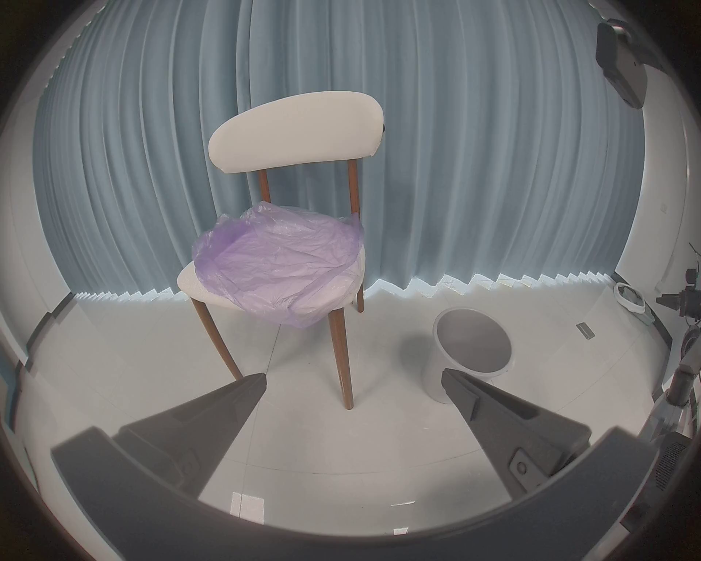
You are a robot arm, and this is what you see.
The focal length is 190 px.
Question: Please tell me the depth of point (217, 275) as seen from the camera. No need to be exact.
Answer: about 27 cm

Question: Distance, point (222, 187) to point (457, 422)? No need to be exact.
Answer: about 117 cm

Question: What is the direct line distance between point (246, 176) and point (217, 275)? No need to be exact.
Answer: about 60 cm

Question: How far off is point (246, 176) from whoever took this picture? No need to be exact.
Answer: about 65 cm

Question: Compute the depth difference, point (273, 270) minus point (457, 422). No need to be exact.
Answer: about -14 cm

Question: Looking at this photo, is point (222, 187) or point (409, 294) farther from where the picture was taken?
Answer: point (409, 294)

